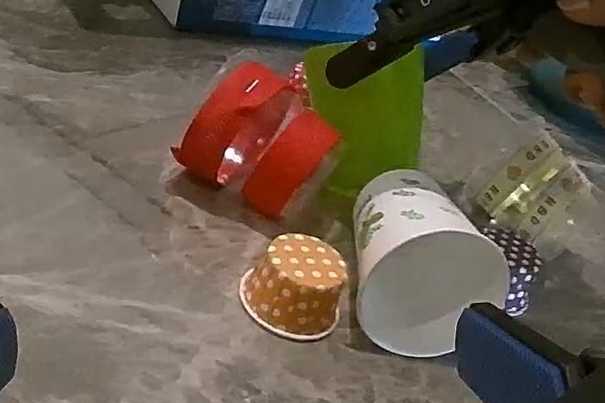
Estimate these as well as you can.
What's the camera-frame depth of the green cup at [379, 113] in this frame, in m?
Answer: Somewhere near 0.353m.
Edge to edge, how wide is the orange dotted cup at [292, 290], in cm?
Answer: Approximately 4.2cm.
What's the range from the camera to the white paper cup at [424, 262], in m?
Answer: Around 0.283m.
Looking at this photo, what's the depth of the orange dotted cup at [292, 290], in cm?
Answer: 28.8cm, roughly.
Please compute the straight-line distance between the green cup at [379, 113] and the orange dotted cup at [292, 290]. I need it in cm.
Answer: Just about 11.4cm.
